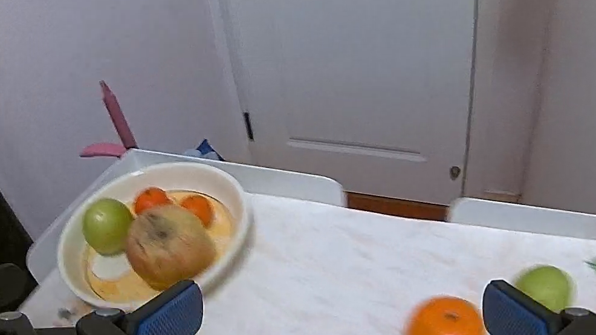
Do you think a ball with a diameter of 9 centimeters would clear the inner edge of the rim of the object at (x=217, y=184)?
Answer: Yep
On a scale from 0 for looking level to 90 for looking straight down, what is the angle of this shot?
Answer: 37 deg
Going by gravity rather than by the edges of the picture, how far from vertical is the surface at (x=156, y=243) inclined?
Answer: 69 deg
